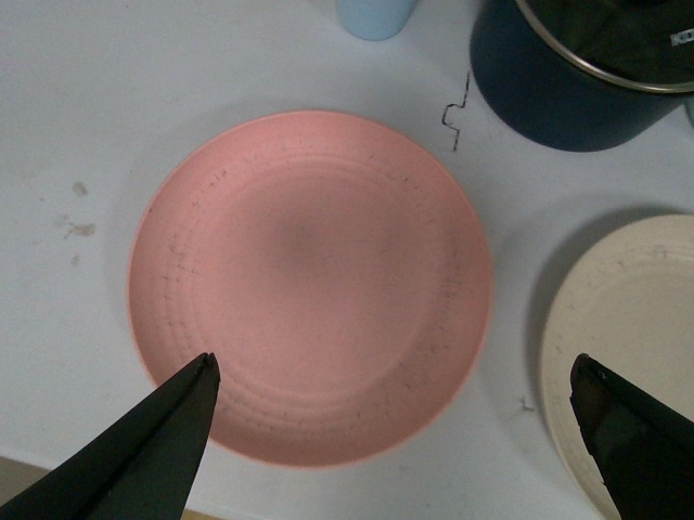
Query: What depth does the camera see the beige plate @ (622, 309) at?
Options: 14 centimeters | 30 centimeters
Result: 30 centimeters
Query: Operator check: the beige plate @ (622, 309) left or right of TCP?
Options: right | left
Result: right
Query: How far to the left or right of where the gripper is pointing is the pink plate @ (311, 251)?
Options: left by 3 centimeters | right by 3 centimeters
Result: left by 3 centimeters
Query: how far do I still have to push forward to be even with the pink plate @ (311, 251)
Options: 19 centimeters | 77 centimeters | 157 centimeters | 38 centimeters
Result: 19 centimeters
